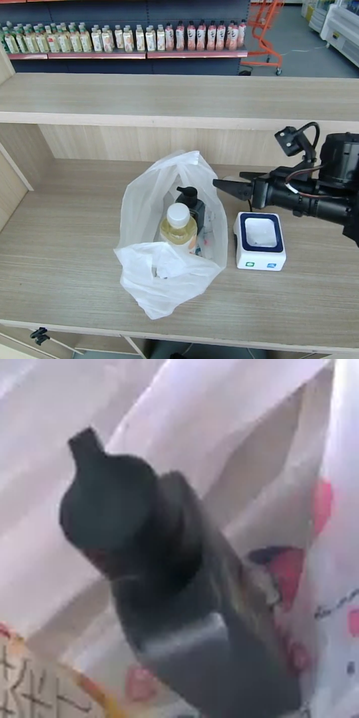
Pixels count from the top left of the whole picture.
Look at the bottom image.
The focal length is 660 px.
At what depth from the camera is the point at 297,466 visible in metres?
0.325

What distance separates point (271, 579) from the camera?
0.307m

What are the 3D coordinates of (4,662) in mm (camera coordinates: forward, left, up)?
(204, 55, -39)

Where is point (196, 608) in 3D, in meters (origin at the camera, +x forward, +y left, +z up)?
(0.210, -0.005, -0.022)

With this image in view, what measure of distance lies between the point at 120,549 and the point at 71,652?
0.152 m

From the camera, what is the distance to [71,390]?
0.324 m

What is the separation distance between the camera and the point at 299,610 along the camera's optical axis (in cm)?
28.7

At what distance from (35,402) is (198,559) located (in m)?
0.150

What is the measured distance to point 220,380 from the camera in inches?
12.92

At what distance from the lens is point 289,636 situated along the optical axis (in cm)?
28.8

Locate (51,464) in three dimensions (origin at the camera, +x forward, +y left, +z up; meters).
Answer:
(0.332, 0.065, 0.038)

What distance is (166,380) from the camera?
12.88 inches

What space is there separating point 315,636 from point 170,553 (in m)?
0.102

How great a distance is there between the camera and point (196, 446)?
34.7 cm

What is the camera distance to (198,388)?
0.330m
